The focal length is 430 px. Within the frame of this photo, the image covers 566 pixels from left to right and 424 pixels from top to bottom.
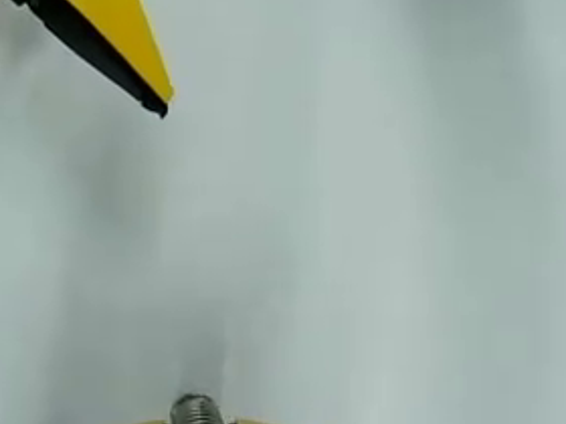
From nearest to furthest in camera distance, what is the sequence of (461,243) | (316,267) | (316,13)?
(316,267)
(461,243)
(316,13)

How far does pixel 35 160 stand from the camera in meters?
0.15

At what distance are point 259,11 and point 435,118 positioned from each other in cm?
10.2

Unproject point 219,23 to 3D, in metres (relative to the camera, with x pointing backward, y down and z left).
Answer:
(-0.192, -0.092, 0.027)

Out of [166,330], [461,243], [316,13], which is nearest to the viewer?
[166,330]

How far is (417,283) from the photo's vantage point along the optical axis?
173 millimetres

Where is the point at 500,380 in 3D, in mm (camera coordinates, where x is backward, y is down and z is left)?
(-171, 74, -106)

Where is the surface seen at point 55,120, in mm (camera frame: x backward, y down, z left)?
(-158, -41, 93)

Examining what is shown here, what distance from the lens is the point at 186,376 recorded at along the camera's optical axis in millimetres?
140

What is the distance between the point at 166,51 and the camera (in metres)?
0.18

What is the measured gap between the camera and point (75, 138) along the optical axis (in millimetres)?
158

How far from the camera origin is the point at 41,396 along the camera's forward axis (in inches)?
4.89

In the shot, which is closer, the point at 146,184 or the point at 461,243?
the point at 146,184

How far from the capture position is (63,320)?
0.444 feet

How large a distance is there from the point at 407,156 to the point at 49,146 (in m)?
0.16

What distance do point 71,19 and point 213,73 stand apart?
0.10 meters

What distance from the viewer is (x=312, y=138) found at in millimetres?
182

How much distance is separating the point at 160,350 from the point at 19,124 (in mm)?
113

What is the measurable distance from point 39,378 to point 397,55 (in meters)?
0.22

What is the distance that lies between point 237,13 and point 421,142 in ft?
0.36

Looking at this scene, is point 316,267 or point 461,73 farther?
point 461,73

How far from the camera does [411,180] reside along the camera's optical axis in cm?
18.8

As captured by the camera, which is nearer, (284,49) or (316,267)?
(316,267)
